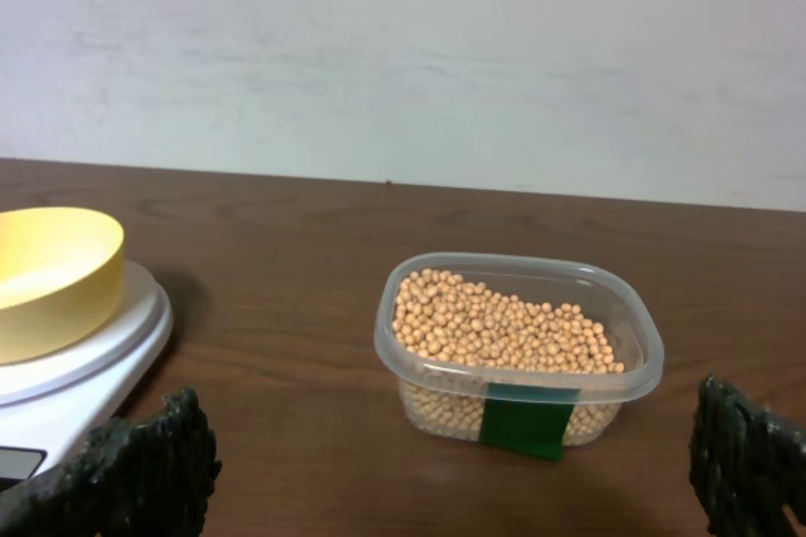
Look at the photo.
### If I wanted my jaws lined up with the bowl at x=45, y=252, how far would I slide sideways?
0.267 meters left, roughly.

### State the distance between the gripper fingertips and the scale at x=45, y=397.
It measures 0.280 meters.

### Estimate how much forward motion is left before the fingertips come level with the bowl at x=45, y=252.
About 0.223 meters along the axis.

